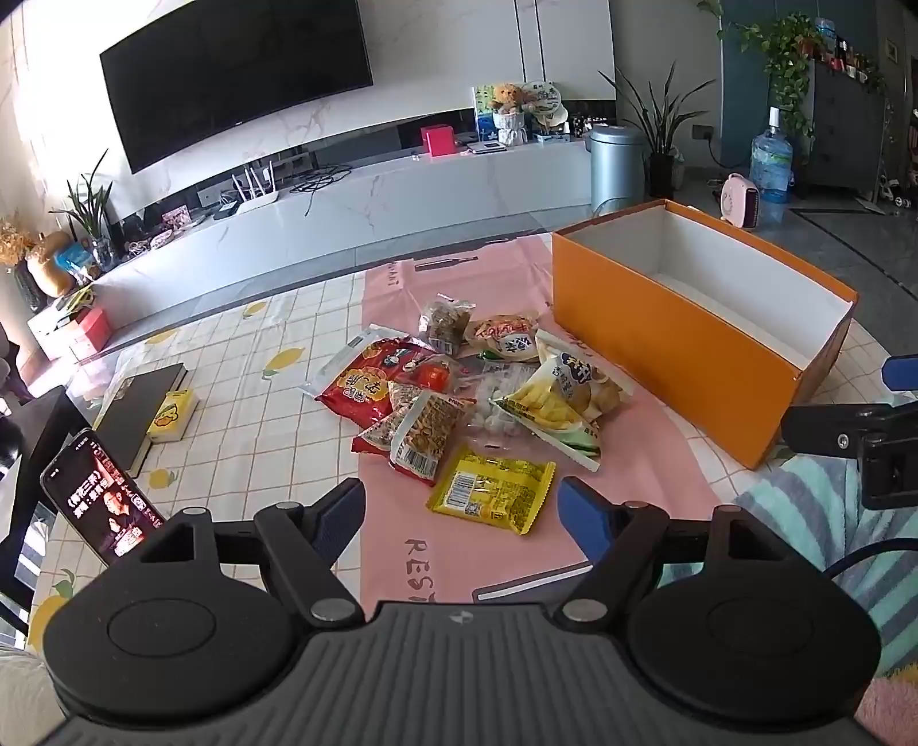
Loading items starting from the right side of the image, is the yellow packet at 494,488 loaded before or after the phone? Before
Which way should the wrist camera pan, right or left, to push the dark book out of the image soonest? Right
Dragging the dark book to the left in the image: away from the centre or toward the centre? Away from the centre
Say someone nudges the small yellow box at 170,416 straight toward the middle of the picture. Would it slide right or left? Right
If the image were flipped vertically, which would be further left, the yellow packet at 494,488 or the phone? The phone
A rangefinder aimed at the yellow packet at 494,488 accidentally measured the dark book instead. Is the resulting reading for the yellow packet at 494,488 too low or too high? Too high
